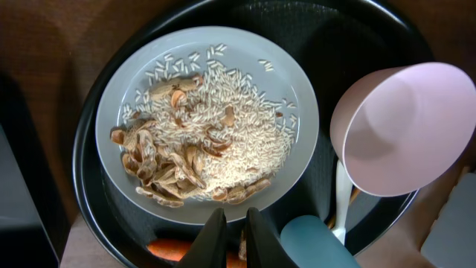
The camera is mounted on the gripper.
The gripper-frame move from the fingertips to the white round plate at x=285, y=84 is 4 cm right, 2 cm up and 14 cm forward.
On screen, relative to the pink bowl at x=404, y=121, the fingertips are lower.
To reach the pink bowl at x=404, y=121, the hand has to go right.
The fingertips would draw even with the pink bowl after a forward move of 15 cm.
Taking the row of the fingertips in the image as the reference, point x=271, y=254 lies below it.
